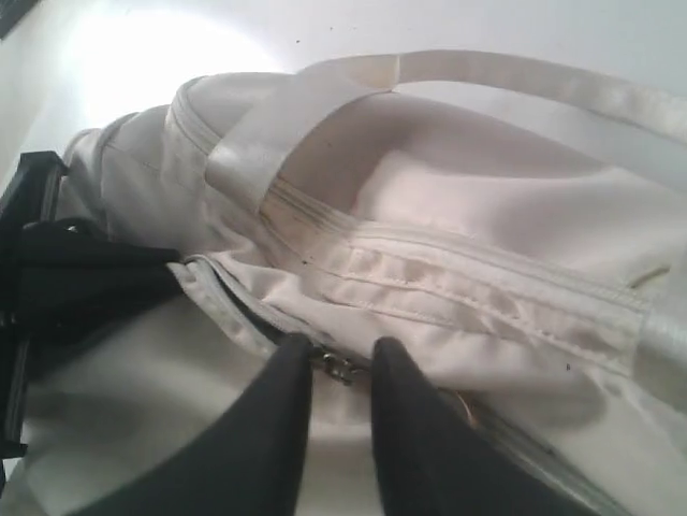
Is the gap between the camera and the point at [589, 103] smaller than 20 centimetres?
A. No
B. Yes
A. No
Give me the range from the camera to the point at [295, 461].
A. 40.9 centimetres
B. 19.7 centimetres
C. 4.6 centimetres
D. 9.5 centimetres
D. 9.5 centimetres
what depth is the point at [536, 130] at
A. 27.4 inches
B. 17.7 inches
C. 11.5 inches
C. 11.5 inches
